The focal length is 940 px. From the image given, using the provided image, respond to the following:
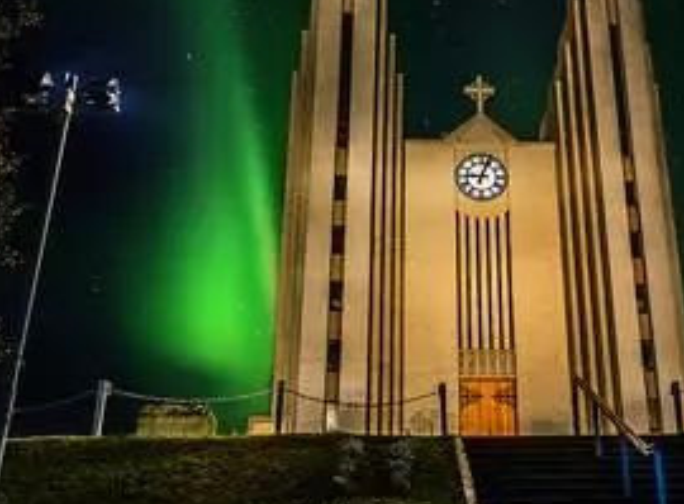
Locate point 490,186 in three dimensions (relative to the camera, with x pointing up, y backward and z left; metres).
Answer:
(2.17, -30.74, -4.91)

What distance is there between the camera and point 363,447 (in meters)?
15.6

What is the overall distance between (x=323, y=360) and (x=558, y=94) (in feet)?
44.9

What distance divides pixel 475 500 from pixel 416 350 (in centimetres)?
1650

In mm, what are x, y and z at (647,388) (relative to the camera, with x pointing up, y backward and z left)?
(-3727, -24888, -8284)

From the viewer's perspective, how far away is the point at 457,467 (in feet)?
45.4

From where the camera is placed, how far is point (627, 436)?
11436 millimetres

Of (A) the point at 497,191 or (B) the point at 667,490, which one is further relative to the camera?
(A) the point at 497,191

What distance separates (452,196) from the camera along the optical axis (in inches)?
1208

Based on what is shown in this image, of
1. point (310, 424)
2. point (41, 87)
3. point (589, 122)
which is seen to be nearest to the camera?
point (41, 87)

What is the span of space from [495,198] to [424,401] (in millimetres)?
7173

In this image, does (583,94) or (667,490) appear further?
(583,94)

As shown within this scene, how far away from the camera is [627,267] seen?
25730 millimetres

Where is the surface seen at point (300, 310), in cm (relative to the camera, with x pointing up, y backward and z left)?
(-156, -2595, 105)

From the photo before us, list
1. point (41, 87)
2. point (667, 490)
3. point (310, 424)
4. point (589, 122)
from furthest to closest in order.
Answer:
1. point (589, 122)
2. point (310, 424)
3. point (41, 87)
4. point (667, 490)

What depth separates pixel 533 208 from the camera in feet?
99.9

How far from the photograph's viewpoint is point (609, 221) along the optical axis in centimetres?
2635

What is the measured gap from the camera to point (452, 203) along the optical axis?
30556 mm

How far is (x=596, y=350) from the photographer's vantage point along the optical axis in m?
26.1

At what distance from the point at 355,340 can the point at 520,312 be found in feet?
20.7

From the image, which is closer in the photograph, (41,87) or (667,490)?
(667,490)

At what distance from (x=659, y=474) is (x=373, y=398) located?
1535 centimetres

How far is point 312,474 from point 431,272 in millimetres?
15762
